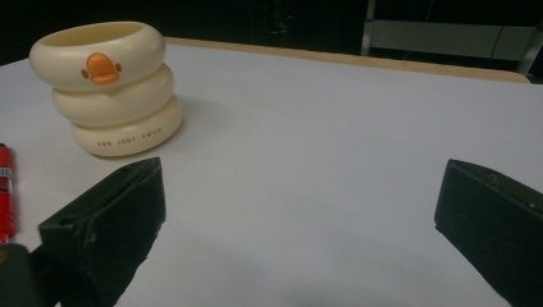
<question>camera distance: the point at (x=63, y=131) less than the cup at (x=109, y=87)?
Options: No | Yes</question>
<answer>No</answer>
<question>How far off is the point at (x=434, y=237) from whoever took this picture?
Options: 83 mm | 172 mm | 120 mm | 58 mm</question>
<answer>172 mm</answer>
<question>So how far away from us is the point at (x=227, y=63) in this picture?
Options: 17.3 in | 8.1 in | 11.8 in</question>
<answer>17.3 in</answer>
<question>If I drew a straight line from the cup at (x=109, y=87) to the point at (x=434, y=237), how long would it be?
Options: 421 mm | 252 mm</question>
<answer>252 mm</answer>
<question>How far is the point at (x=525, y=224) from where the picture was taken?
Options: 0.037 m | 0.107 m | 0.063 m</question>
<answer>0.063 m</answer>
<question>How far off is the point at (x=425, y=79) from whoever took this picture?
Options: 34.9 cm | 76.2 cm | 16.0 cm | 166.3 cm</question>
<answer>34.9 cm</answer>
